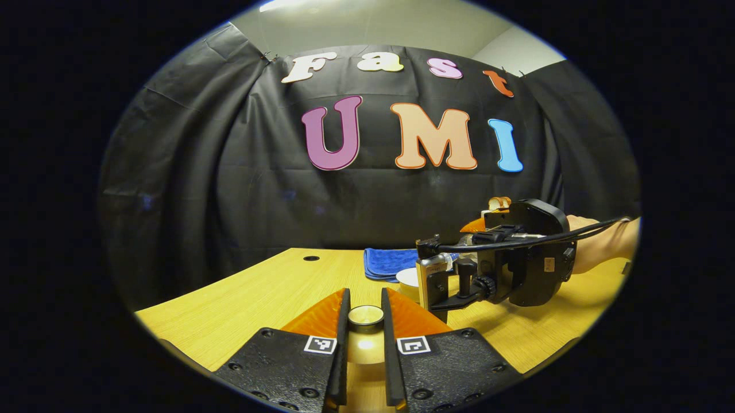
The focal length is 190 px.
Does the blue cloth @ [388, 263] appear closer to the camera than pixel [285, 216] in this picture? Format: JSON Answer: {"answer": true}
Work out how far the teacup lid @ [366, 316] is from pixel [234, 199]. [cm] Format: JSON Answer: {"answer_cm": 70.1}
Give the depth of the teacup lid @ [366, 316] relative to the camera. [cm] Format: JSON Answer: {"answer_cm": 10.0}
